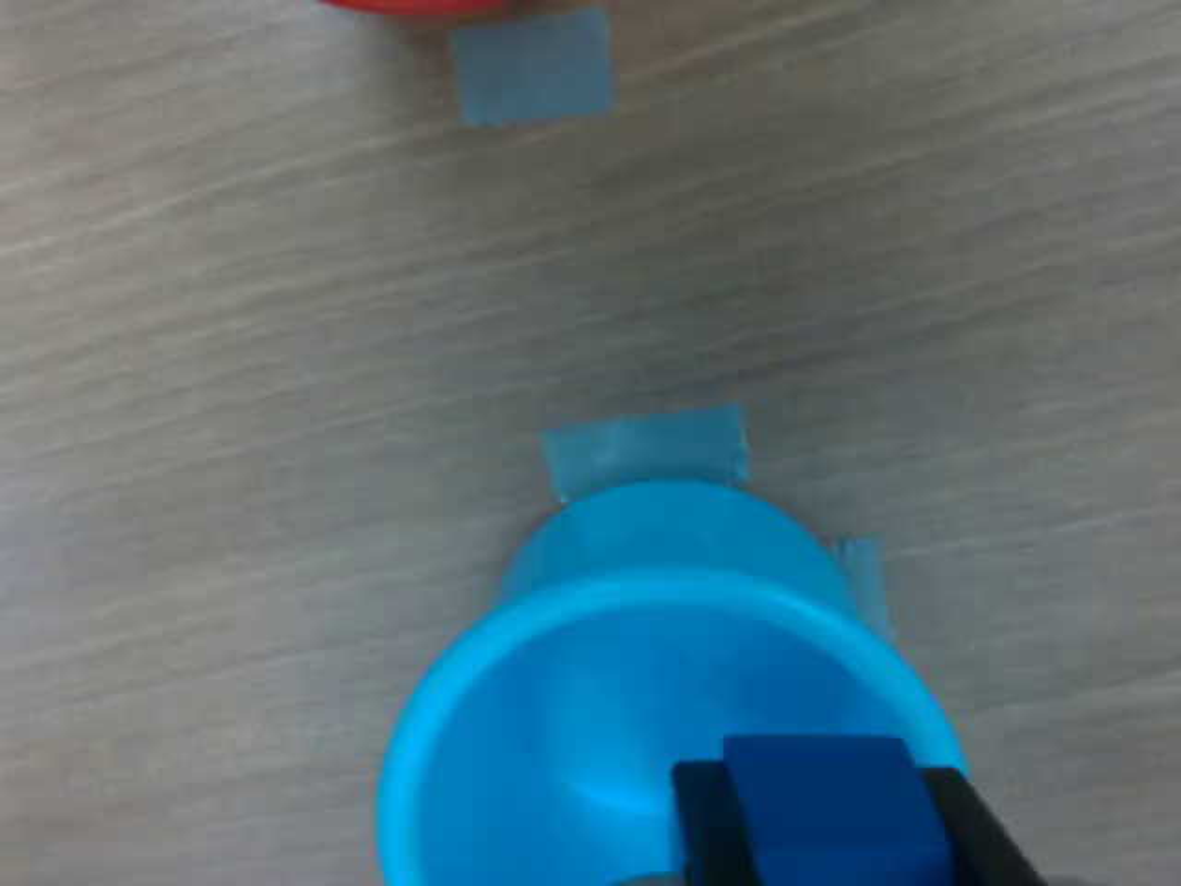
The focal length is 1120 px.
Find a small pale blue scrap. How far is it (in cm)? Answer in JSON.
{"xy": [536, 69], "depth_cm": 22.7}
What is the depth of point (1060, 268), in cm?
23.0
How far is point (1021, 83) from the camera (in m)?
0.221
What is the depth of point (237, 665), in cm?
27.1
